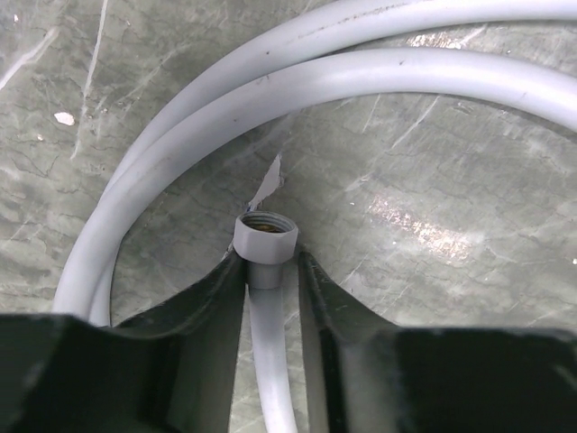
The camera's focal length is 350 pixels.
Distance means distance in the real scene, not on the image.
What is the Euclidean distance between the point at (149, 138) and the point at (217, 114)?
3.2 centimeters
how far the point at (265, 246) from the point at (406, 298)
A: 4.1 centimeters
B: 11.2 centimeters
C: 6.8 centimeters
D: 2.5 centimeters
C
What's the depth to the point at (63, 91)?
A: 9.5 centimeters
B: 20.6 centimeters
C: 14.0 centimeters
C
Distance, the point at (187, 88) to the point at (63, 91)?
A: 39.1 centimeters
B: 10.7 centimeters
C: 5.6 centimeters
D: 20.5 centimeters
C
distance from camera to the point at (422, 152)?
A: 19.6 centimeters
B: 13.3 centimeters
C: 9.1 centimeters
B
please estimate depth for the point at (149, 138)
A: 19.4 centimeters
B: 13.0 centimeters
B
